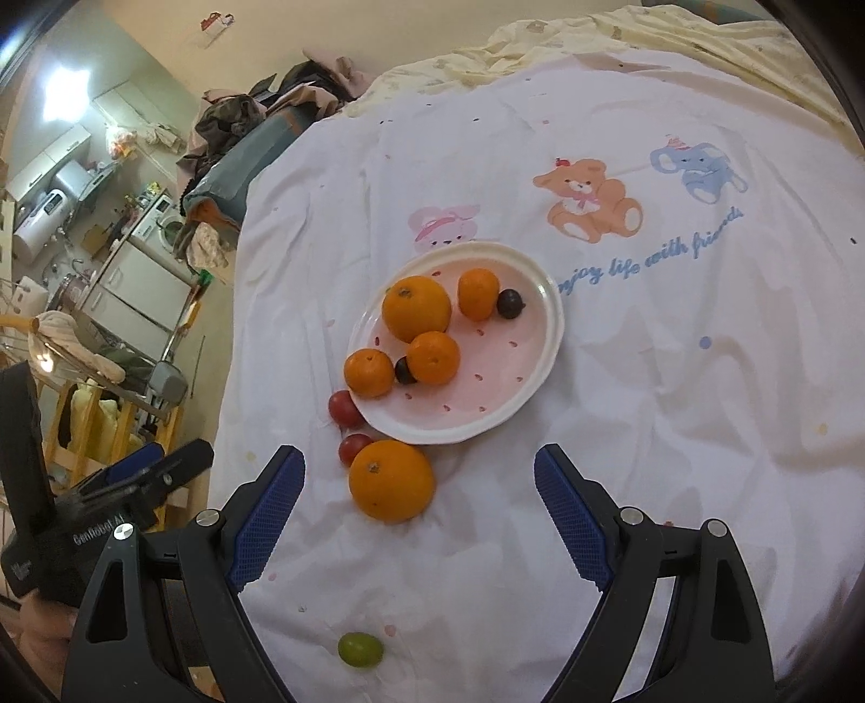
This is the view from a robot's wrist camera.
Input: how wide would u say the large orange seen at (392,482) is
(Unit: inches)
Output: 2.5 inches
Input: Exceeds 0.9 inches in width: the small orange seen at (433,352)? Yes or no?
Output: yes
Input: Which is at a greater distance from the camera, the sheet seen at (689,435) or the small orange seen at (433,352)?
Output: the small orange
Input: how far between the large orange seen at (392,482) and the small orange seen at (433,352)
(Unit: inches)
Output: 4.1 inches
